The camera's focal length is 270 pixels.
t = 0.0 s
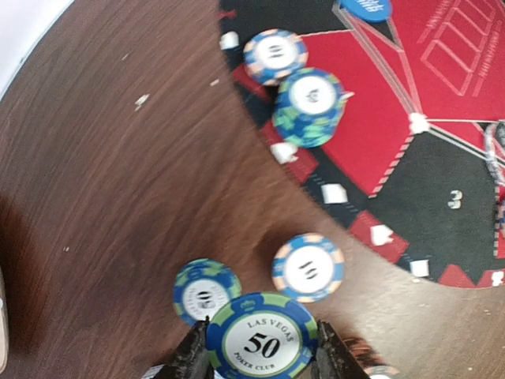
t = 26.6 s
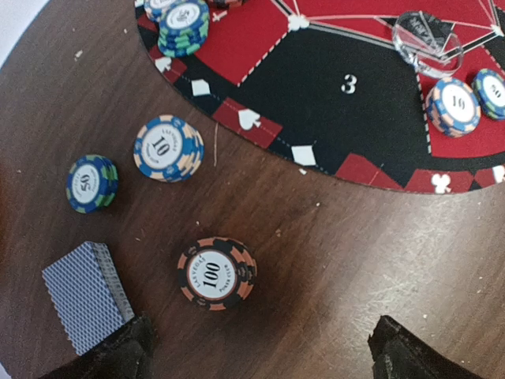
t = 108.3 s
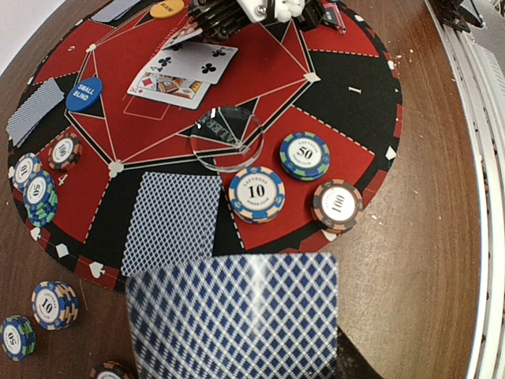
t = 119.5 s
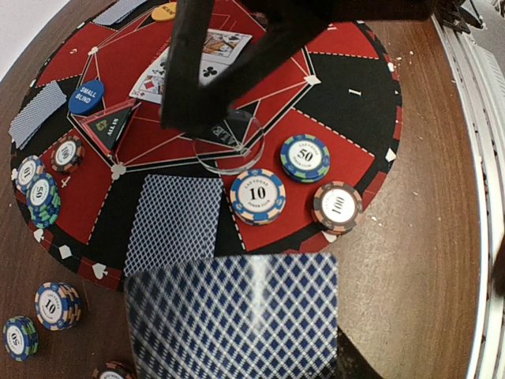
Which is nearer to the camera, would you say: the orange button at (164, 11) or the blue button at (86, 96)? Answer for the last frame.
the blue button
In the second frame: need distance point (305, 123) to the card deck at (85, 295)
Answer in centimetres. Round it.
19 centimetres
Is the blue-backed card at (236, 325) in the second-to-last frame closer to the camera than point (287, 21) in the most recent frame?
yes
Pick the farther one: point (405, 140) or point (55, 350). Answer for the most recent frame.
point (405, 140)
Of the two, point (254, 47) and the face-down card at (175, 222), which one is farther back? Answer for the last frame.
the face-down card at (175, 222)
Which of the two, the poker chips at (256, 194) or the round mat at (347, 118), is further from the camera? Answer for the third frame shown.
the round mat
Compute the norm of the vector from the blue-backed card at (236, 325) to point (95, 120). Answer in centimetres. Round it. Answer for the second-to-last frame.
26 centimetres
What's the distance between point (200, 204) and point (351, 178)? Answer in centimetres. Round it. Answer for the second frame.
9 centimetres
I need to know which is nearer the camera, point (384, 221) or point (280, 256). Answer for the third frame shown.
point (280, 256)
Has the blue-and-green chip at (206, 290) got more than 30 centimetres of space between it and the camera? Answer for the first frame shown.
no
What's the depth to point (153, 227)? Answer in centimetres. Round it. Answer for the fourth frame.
19 centimetres
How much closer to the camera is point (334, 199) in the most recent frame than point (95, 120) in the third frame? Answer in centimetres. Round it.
3 centimetres
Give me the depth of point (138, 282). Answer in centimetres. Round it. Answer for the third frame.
5 centimetres
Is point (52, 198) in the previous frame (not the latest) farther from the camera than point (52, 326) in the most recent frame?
yes
